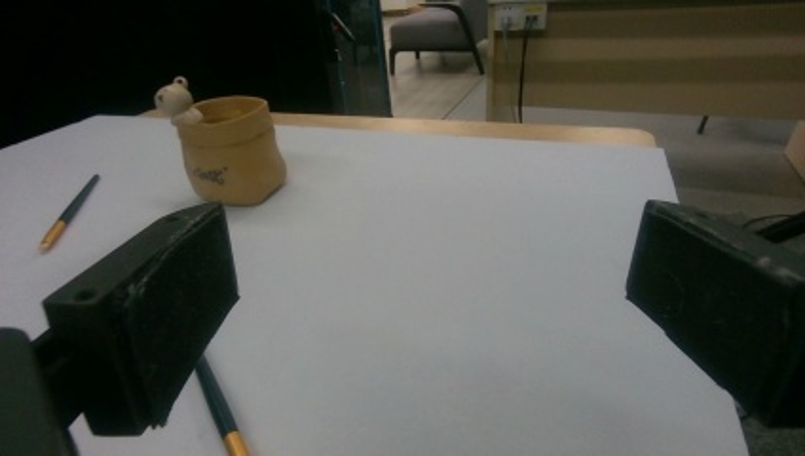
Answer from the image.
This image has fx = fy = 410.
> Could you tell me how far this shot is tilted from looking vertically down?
56 degrees
